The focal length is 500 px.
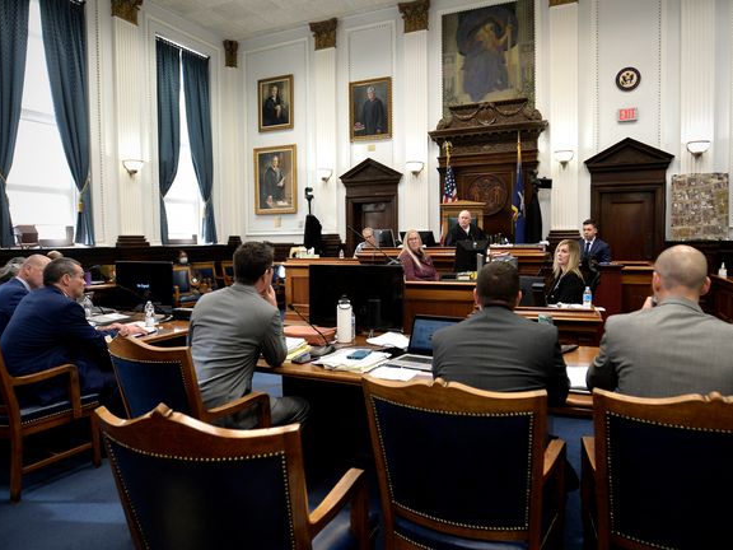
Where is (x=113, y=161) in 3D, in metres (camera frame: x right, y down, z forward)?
(-4.43, -2.01, 9.11)

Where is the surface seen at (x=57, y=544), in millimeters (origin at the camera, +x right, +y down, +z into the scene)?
(-1527, 1339, 2585)

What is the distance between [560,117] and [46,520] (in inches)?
340

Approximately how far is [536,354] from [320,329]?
6.37ft

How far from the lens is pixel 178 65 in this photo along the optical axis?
10.5 metres

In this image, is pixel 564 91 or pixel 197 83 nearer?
pixel 564 91

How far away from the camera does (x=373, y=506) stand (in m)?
2.80

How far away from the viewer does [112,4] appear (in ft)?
29.3

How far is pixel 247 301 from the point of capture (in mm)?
2542

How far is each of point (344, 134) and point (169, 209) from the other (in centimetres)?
394

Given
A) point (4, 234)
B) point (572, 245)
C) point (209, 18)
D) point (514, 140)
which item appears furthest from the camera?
point (209, 18)

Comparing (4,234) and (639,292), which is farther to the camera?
(4,234)

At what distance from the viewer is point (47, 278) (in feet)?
10.7

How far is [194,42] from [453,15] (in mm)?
5463

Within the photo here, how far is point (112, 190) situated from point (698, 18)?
1015cm

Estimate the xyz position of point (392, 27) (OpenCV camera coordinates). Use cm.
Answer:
(54, -493, 996)

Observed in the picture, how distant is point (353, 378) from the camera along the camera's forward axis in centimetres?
242

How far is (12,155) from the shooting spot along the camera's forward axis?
25.0 feet

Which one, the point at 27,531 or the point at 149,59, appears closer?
the point at 27,531

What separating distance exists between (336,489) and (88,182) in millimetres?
8758

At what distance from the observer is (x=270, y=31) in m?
11.3

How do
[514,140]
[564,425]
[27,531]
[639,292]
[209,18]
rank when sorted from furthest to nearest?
[209,18], [514,140], [639,292], [564,425], [27,531]

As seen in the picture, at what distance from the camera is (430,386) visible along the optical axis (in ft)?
4.69
